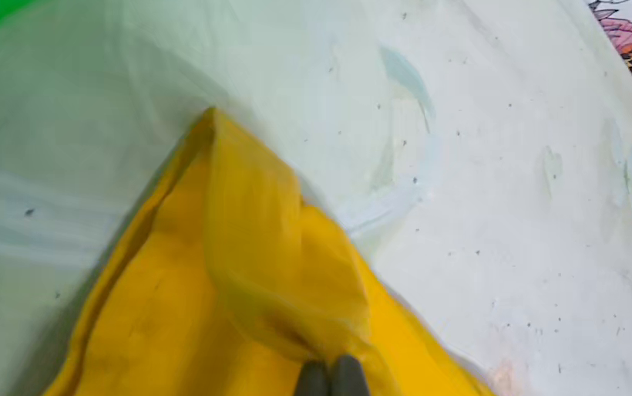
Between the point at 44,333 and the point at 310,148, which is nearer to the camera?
the point at 44,333

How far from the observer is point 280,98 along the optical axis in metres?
0.20

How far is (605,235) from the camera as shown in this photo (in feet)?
1.53

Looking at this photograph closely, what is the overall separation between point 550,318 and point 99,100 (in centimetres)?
34.0

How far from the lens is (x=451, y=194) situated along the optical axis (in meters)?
0.29

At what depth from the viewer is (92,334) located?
0.16 m

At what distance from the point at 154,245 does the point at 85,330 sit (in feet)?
0.09

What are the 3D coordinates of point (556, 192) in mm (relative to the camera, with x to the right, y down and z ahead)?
(182, -6, 394)

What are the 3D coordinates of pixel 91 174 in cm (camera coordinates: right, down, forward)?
(-6.5, -0.8, 15.5)

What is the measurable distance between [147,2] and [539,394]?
0.34m

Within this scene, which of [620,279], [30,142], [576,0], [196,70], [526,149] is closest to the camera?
[30,142]

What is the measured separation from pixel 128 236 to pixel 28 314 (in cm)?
3.1

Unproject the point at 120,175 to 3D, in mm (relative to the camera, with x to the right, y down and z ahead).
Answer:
(-59, -8, 161)

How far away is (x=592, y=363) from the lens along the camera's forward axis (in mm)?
437

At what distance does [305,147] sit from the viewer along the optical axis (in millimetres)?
213

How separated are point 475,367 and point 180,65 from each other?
0.757 feet

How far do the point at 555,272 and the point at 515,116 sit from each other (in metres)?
0.12

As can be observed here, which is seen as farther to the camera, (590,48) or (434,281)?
(590,48)

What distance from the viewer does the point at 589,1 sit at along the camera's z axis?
50.6 centimetres

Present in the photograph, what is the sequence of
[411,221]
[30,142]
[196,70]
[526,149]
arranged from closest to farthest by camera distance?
[30,142]
[196,70]
[411,221]
[526,149]

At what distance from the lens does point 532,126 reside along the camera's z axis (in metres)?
0.37

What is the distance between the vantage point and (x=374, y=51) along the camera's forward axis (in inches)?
9.59

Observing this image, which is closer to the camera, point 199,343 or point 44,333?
point 44,333
